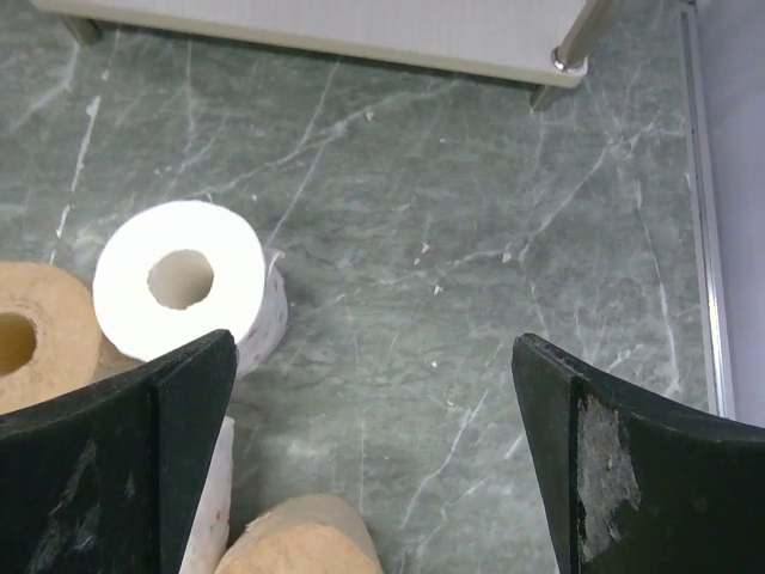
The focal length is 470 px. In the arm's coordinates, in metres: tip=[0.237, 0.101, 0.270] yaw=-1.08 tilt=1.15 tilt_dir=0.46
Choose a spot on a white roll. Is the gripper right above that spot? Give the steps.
White roll: at (179, 281)
Going straight down, the gripper lands at: (367, 384)
Error right in the image ≈ -0.130 m
Error up in the image ≈ 0.062 m
Image right, in the arm's axes = (cos(yaw), sin(yaw)) = (cos(-1.08), sin(-1.08)) = (0.471, -0.882)
Image up, in the arm's axes = (-sin(yaw), cos(yaw)) = (0.882, 0.471)
Move = error right · image right + error up · image up = -0.130 · (0.471, -0.882) + 0.062 · (0.882, 0.471) = (-0.007, 0.144) m
Goal = tip + move = (0.237, 0.101) + (-0.007, 0.144) = (0.230, 0.245) m
Distance to move = √((-0.007)² + 0.144²) = 0.144 m
Lined up (within 0.02 m)? 0.144 ≥ 0.02, so no
